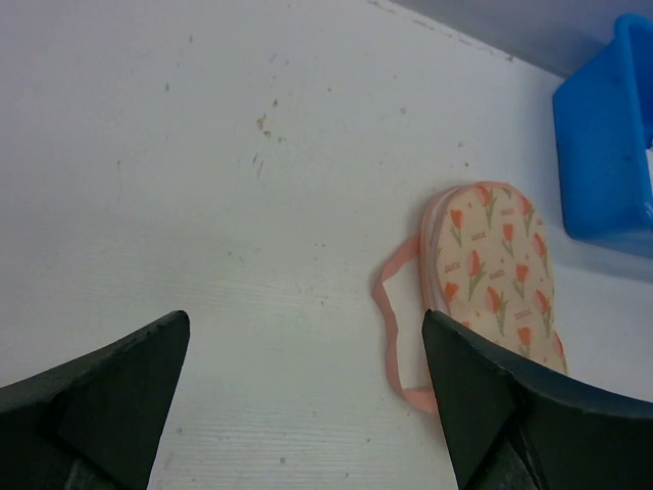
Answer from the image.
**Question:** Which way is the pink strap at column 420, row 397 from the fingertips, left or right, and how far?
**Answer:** right 9.8 cm

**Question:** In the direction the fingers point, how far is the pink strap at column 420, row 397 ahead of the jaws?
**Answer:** roughly 7.4 cm

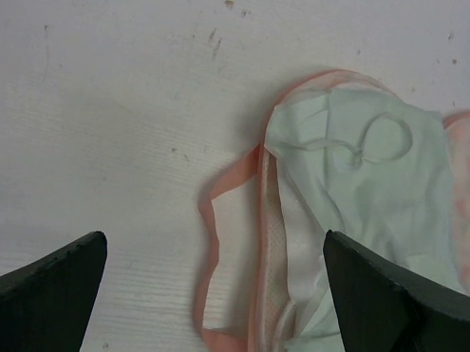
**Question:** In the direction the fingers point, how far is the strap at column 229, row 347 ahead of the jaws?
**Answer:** roughly 1.4 cm

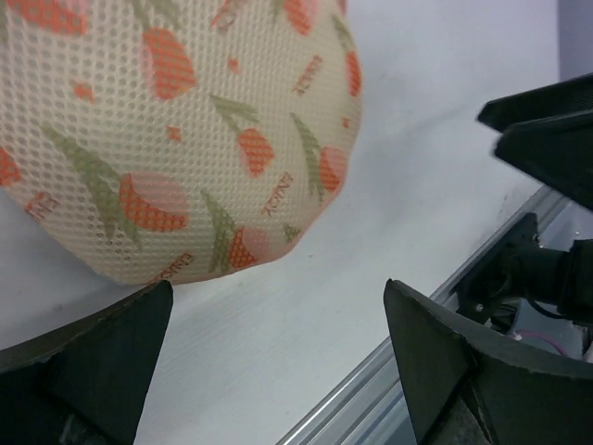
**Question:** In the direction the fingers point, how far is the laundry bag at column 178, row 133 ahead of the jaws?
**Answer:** roughly 3.3 cm

